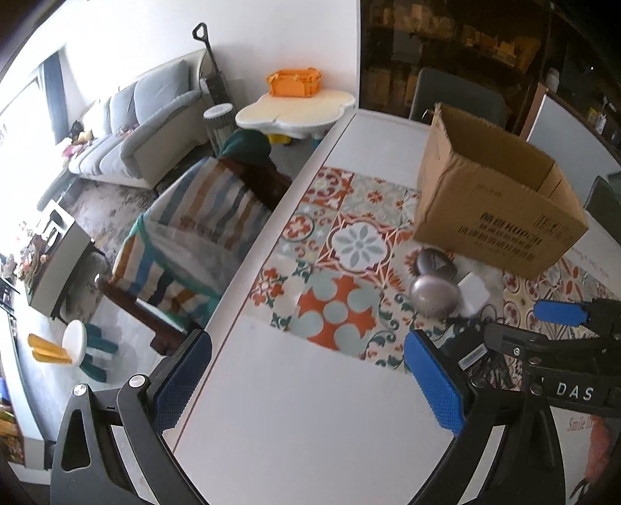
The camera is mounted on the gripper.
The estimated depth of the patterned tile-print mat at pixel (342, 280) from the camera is 28cm.
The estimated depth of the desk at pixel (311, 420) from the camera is 21cm.
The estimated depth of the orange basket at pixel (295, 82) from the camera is 107cm.
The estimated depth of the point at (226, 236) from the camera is 38cm.
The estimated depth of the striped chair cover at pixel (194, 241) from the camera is 32cm.
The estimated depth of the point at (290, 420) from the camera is 21cm.
